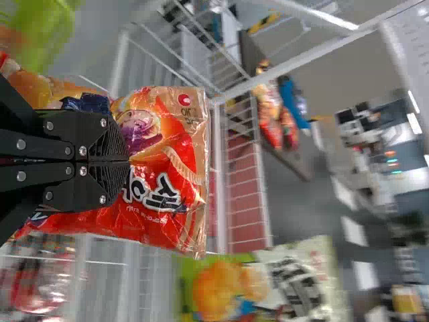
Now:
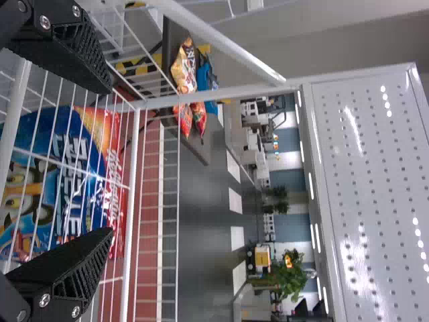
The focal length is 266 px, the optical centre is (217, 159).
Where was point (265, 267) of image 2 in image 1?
[414, 315]
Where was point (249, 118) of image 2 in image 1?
[352, 138]
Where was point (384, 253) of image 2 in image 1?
out of view
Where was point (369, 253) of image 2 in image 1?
out of view
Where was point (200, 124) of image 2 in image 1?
[290, 137]
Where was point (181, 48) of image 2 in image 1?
[258, 69]
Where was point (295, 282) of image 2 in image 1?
out of view
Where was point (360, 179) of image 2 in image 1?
out of view
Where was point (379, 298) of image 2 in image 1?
out of view
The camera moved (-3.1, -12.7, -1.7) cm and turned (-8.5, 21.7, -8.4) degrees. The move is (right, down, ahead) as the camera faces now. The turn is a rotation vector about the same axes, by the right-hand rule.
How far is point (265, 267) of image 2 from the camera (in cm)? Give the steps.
In image 1: (414, 315)
Lens distortion: small
Without the rotation = (414, 315) rotated by (8.5, -21.7, 8.4) degrees = (264, 261)
Parallax in y = 261 - 267 = -6 px, too small to triangulate
Depth by eye ≈ 722.0 cm
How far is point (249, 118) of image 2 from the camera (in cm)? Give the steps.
In image 1: (352, 138)
Lens distortion: small
Without the rotation = (352, 138) rotated by (8.5, -21.7, 8.4) degrees = (247, 113)
Parallax in y = 113 - 118 = -5 px, too small to triangulate
Depth by eye ≈ 831.3 cm
